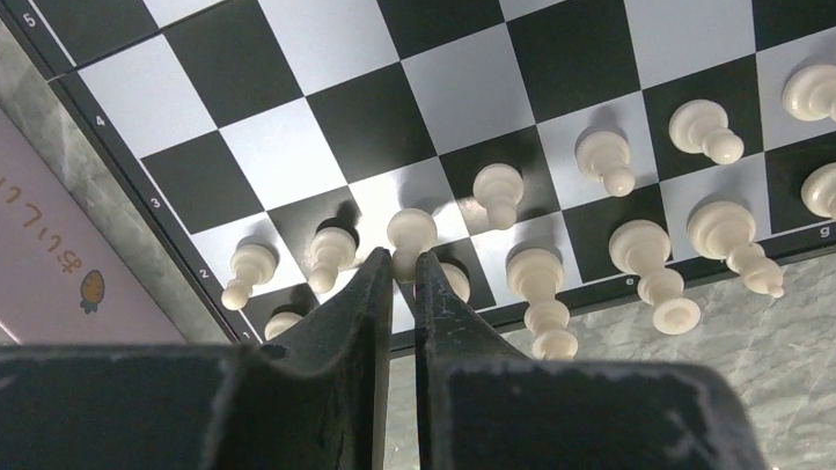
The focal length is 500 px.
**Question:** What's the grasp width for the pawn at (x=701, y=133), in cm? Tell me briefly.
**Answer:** The pawn at (x=701, y=133) is approximately 2.2cm in width.

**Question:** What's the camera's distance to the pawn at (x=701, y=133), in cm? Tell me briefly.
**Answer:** In camera coordinates, the pawn at (x=701, y=133) has a depth of 14.2cm.

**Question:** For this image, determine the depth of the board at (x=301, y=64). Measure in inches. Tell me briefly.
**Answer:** From the lens, the board at (x=301, y=64) is about 5.8in away.

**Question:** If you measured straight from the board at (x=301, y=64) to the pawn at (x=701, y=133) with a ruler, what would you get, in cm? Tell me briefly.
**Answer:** Taking depth into account, the board at (x=301, y=64) and the pawn at (x=701, y=133) are 11.7cm apart.

